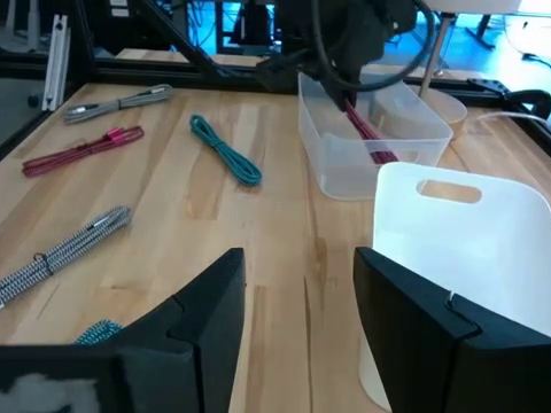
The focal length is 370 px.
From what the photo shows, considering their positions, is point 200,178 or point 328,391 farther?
point 200,178

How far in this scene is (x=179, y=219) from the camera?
385mm

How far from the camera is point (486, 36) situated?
411.1cm

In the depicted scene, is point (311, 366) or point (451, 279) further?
point (451, 279)

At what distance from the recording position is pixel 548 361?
4.3cm

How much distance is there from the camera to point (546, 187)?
1.543 feet

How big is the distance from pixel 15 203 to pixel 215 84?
1.201ft

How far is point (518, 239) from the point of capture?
332mm

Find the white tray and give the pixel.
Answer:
(482, 258)

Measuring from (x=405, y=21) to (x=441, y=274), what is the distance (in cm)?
24.5

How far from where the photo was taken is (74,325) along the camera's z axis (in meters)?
0.286

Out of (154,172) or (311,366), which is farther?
(154,172)

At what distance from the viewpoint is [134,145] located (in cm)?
49.1

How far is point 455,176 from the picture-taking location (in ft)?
1.098

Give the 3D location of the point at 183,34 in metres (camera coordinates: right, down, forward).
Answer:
(-0.148, -0.274, 0.594)

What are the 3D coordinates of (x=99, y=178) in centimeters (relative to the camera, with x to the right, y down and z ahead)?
(-20.4, -3.3, 43.0)

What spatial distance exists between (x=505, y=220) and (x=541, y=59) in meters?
4.264

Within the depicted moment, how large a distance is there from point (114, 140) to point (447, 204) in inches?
15.81
